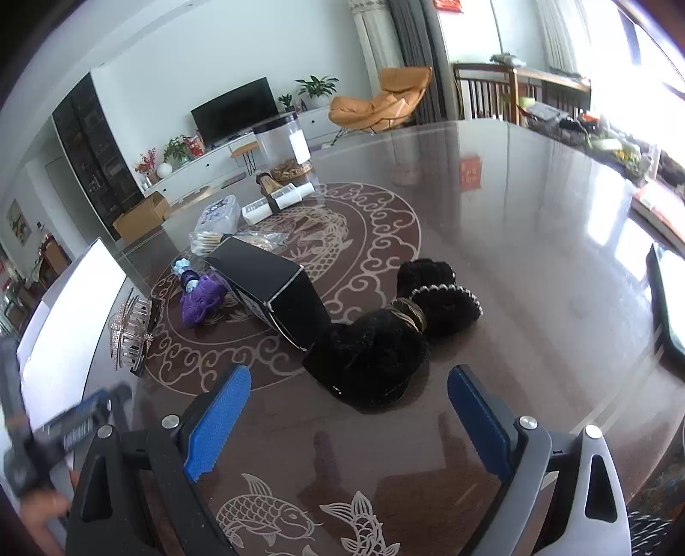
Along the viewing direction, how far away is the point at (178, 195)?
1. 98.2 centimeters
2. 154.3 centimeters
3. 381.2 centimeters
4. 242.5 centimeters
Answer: 4.
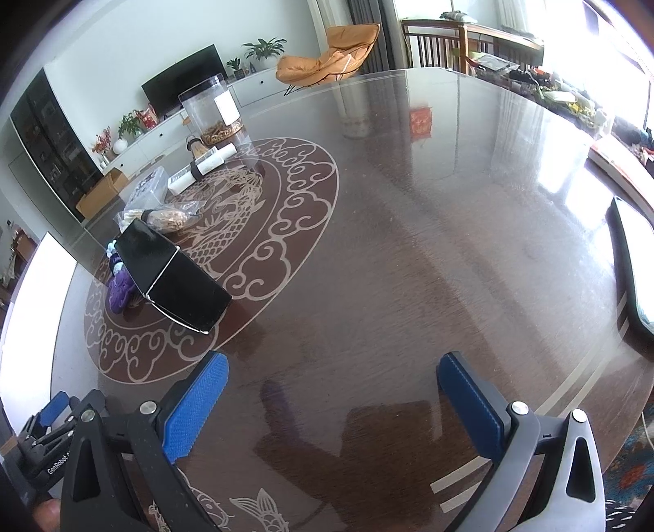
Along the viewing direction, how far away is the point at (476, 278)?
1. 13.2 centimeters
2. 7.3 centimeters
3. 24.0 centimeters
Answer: 1.
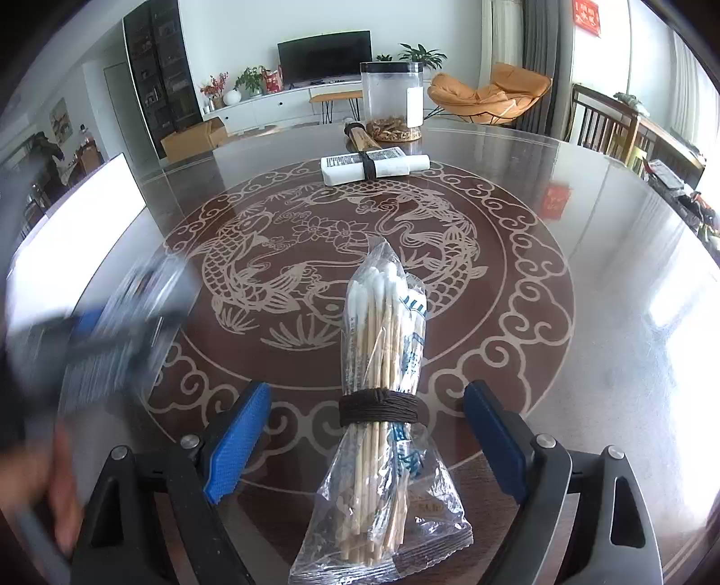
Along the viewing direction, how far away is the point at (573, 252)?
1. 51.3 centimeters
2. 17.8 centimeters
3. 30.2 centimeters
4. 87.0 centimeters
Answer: 2.
